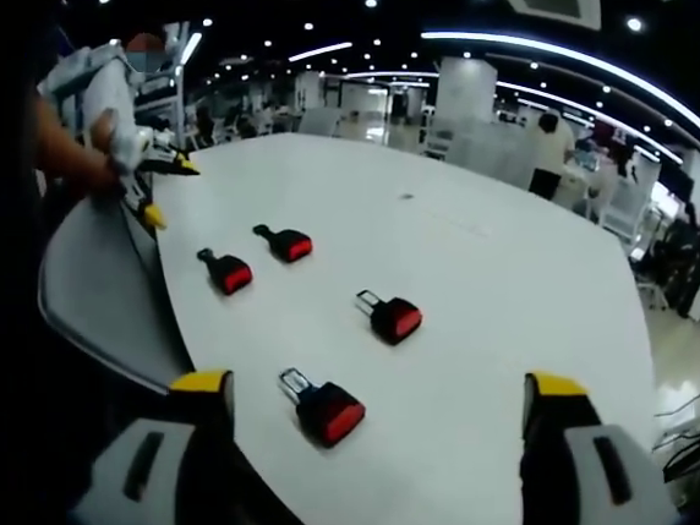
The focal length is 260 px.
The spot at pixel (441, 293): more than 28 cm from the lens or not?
Yes.
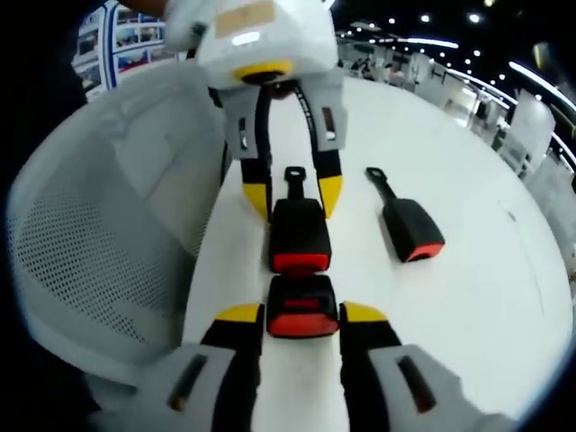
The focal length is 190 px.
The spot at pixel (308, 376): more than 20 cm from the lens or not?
No.
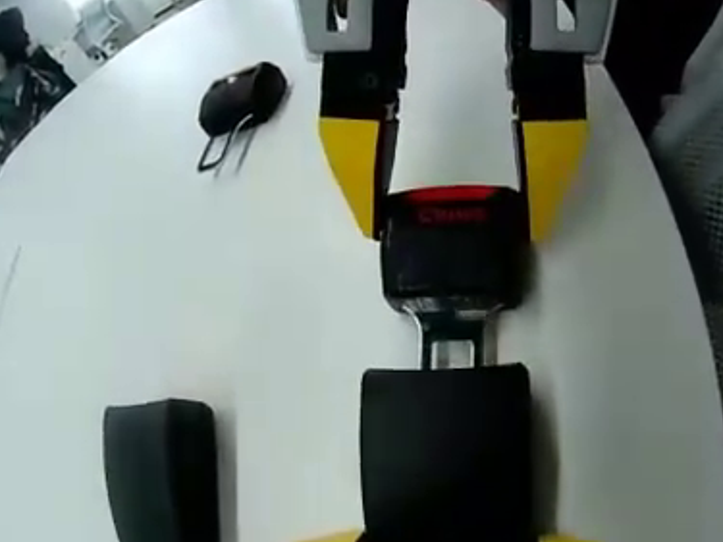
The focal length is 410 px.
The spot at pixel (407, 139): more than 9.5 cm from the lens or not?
Yes.
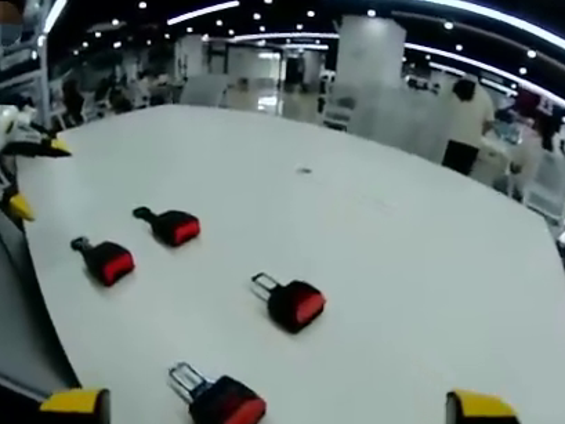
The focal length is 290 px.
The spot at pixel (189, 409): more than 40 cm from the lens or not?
No.
